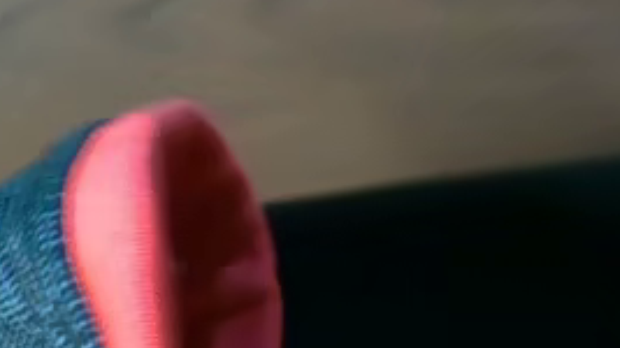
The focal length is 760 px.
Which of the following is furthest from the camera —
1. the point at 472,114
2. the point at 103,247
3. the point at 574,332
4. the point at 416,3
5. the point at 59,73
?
the point at 59,73

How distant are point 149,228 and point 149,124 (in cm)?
1.6

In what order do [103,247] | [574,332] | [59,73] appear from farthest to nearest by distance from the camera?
1. [59,73]
2. [574,332]
3. [103,247]

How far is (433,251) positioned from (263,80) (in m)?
0.135

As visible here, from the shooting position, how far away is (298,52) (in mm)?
408

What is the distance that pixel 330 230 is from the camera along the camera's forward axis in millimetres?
339

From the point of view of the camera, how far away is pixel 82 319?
0.297 ft

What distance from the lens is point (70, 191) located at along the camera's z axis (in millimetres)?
95

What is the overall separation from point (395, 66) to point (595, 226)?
4.76 inches

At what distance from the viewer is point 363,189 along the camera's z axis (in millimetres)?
352

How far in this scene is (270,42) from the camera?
16.42 inches

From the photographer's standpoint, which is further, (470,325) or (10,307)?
(470,325)

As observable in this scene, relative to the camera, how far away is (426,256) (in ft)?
1.069

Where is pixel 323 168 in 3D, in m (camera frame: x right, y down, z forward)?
(0.005, -0.002, 0.366)

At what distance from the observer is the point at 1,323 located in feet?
0.327

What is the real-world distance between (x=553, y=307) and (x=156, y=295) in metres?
0.245

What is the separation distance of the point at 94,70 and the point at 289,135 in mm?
142

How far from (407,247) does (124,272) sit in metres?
0.250

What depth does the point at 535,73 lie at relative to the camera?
0.363m

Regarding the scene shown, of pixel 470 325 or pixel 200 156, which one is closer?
pixel 200 156

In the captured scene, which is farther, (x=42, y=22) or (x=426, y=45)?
(x=42, y=22)

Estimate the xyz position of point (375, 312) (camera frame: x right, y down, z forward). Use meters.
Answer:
(0.025, 0.057, 0.316)

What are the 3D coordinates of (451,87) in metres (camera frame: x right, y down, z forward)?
(0.062, -0.039, 0.371)
